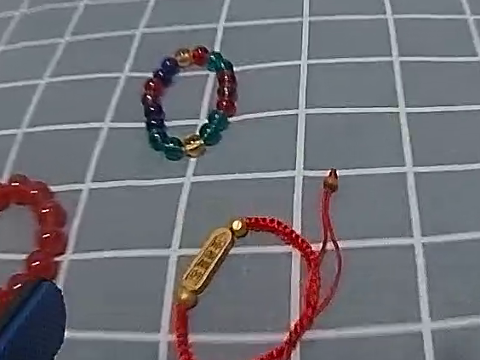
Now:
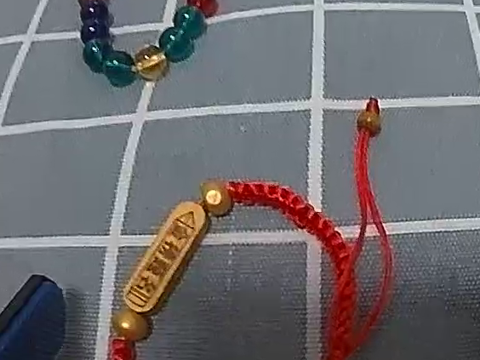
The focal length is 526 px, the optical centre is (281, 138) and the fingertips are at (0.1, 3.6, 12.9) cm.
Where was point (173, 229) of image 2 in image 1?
[212, 243]
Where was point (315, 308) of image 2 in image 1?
[296, 290]
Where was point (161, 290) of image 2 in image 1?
[205, 278]
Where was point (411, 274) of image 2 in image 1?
[353, 271]
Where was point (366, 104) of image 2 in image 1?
[329, 173]
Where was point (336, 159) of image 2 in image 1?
[310, 205]
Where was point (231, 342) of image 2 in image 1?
[246, 309]
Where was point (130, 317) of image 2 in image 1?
[186, 293]
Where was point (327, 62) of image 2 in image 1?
[306, 147]
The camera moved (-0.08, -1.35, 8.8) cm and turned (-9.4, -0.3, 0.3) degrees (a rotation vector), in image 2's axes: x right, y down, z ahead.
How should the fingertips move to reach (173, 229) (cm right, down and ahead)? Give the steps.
In image 1: (212, 243)
Lens distortion: small
With the camera's turn undone = (212, 243) rotated by (9.4, 0.3, -0.3) degrees = (216, 156)
Shift in y = 156 − 229 = -73 px
Pixels from centre = 156 − 138 = 18 px
Depth = (focal length × move down − pixels from centre × move ahead) / shift = (526 × (-1.35) − 18 × 8.8) / (-73) = (-710.1 − 158.4) / (-73) = -868.5 / (-73) = 11.9 cm
Right of the camera = (x − centre x) × depth / focal length = (173 − 281) × 11.9 / 526 = -2.4 cm
Down from the camera = (y − centre y) × depth / focal length = (229 − 138) × 11.9 / 526 = 2.1 cm
From the fingertips = (right, down, depth) − fingertips = (-2.4, 2.1, 11.9) − (0.1, 3.6, 12.9) = (-2.5, -1.5, -1.0) cm
Is that point where the fingertips would close? maybe
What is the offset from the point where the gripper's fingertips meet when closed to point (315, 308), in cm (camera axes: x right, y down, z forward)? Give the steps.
In image 1: (296, 290)
Lens distortion: small
With the camera's turn undone = (296, 290) rotated by (9.4, 0.3, -0.3) degrees = (299, 200)
Shift in y = 200 − 308 = -108 px
Pixels from centre = 200 − 138 = 62 px
Depth = (focal length × move down − pixels from centre × move ahead) / shift = (526 × (-1.35) − 62 × 8.8) / (-108) = (-710.1 − 545.6) / (-108) = -1255.7 / (-108) = 11.6 cm
Right of the camera = (x − centre x) × depth / focal length = (315 − 281) × 11.6 / 526 = 0.7 cm
Down from the camera = (y − centre y) × depth / focal length = (308 − 138) × 11.6 / 526 = 3.7 cm
From the fingertips = (right, down, depth) − fingertips = (0.7, 3.7, 11.6) − (0.1, 3.6, 12.9) = (0.6, 0.1, -1.3) cm
Is that point where the fingertips would close? yes
